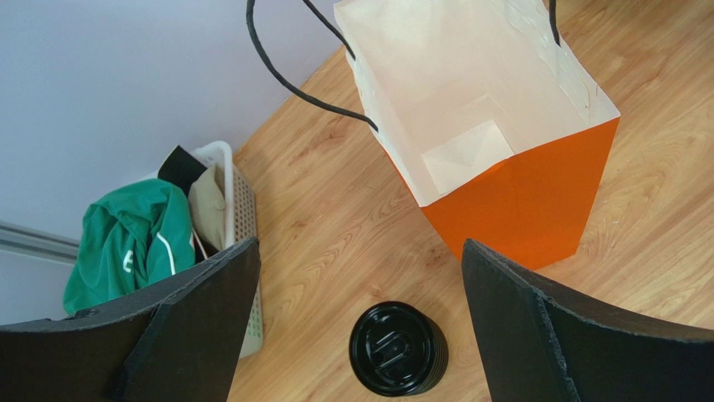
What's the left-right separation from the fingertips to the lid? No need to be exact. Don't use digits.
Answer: four centimetres to the right
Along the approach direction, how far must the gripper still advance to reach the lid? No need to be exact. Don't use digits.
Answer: four centimetres
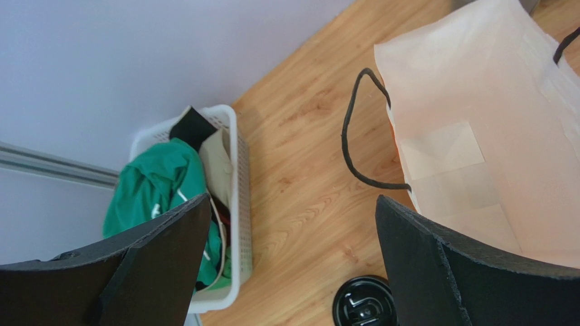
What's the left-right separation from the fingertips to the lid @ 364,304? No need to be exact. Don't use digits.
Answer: nine centimetres to the right
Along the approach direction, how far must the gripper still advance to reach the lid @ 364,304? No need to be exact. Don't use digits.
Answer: three centimetres
